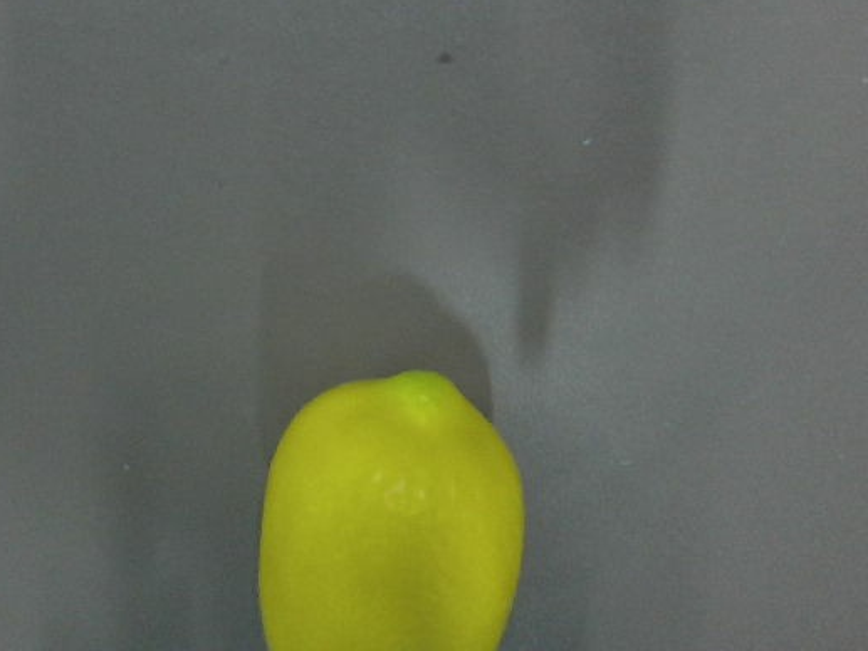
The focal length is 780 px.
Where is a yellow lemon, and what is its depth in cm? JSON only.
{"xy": [392, 541], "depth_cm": 15.8}
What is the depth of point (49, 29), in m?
0.18
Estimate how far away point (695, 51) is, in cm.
17.6
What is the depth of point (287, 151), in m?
0.19
